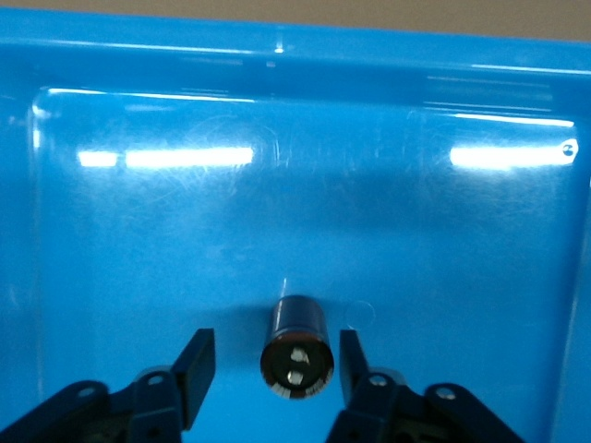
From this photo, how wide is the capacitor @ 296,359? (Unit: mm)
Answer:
27 millimeters
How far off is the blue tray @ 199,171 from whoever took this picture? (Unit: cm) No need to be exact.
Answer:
18 centimeters
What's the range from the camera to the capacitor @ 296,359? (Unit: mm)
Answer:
146 millimeters
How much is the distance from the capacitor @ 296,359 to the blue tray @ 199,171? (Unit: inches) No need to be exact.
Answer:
4 inches
